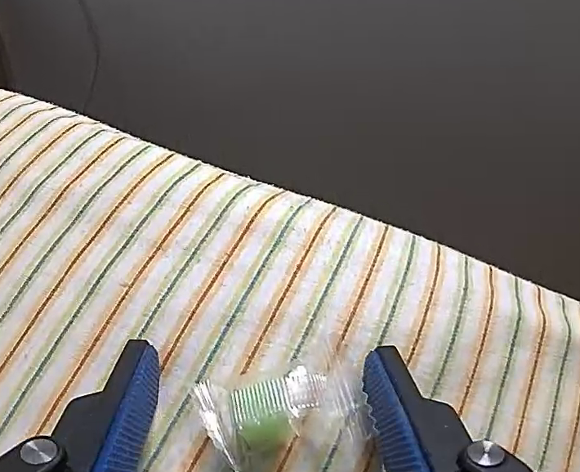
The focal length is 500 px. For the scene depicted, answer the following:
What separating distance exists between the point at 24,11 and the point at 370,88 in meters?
0.466

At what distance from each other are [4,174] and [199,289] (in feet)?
0.265

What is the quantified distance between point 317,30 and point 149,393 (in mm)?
440

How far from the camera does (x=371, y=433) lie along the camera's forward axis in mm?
120

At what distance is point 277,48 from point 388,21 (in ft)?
0.409

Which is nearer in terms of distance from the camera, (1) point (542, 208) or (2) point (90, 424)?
(2) point (90, 424)

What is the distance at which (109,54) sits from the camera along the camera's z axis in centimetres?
57.7

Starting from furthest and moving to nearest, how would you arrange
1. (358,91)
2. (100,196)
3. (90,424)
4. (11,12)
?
1. (11,12)
2. (358,91)
3. (100,196)
4. (90,424)

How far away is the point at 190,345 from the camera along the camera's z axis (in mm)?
128

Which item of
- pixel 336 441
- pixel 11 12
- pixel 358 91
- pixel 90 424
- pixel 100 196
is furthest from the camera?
pixel 11 12

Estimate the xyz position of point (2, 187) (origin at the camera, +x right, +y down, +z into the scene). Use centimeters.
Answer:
(-9.5, -1.6, 14.8)

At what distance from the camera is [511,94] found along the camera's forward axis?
1.474 feet

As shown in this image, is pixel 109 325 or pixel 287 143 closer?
pixel 109 325

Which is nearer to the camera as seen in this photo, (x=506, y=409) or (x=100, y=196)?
(x=506, y=409)

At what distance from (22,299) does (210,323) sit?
55mm

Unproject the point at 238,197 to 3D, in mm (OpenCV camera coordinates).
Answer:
(-16, -12, 158)

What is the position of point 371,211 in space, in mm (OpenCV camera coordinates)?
(105, -31, 643)

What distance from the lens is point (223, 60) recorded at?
0.536 m

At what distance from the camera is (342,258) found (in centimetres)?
14.9

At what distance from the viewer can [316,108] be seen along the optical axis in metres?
0.546

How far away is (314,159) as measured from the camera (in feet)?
1.993

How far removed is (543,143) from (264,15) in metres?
0.318

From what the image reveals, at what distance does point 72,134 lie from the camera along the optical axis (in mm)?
165
